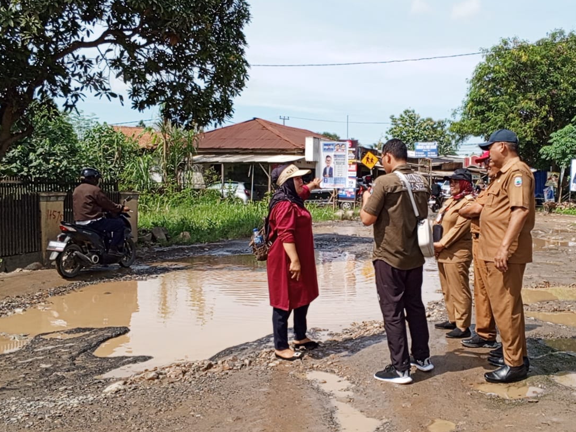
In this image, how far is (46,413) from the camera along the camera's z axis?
4062 millimetres

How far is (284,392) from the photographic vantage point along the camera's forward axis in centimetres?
443

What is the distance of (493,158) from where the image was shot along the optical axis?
451 centimetres

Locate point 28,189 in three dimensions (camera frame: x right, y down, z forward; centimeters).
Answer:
(-458, -47, 1120)

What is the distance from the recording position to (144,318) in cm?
719

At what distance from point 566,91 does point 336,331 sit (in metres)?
28.6

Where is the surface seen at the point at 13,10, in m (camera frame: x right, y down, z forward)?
(-3.85, -2.90, 8.93)

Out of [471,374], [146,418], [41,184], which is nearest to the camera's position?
[146,418]

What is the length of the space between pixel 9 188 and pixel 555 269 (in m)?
9.85

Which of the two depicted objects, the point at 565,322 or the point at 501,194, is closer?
the point at 501,194

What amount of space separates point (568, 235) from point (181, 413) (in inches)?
643

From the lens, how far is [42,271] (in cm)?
1022

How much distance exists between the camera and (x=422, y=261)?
467 cm

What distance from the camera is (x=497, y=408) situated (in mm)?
3917

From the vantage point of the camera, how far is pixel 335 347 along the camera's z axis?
5.61 metres

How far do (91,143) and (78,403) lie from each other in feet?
63.4

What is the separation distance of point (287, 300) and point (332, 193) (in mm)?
20546

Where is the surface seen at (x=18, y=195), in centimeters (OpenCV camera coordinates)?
(-462, -36, 1091)

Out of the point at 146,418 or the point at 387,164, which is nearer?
the point at 146,418

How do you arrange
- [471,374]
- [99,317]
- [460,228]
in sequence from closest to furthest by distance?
[471,374]
[460,228]
[99,317]

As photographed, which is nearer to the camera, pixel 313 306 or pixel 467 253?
pixel 467 253

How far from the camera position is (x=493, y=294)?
4.38 metres

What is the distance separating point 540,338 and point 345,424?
2.71 m
